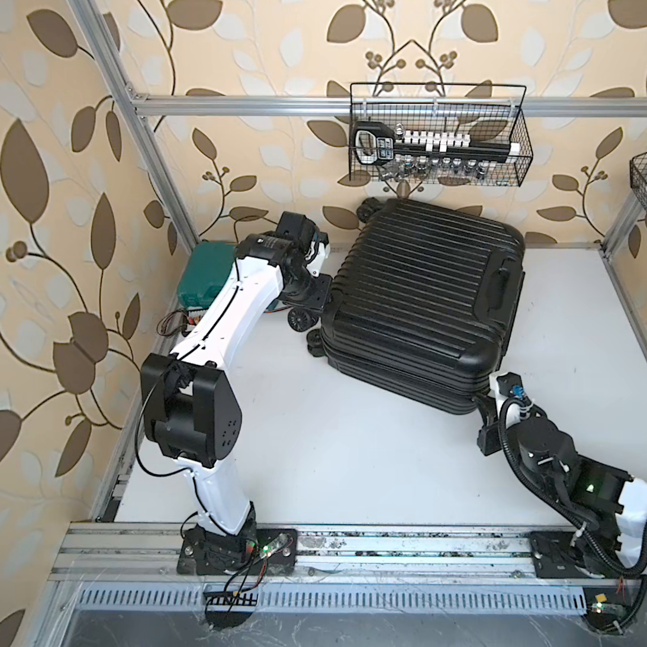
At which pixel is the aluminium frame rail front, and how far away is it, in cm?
(151, 551), 77.1 cm
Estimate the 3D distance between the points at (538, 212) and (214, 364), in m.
0.982
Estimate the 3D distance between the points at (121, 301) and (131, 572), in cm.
53.2
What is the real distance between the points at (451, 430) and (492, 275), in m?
0.327
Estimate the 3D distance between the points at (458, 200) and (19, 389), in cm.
98.9
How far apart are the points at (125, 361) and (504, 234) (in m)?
0.882
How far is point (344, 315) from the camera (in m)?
0.851
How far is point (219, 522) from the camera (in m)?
0.619
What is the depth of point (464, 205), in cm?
116.4
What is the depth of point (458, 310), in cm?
82.6
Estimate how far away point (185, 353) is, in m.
0.487
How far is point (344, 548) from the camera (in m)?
0.768
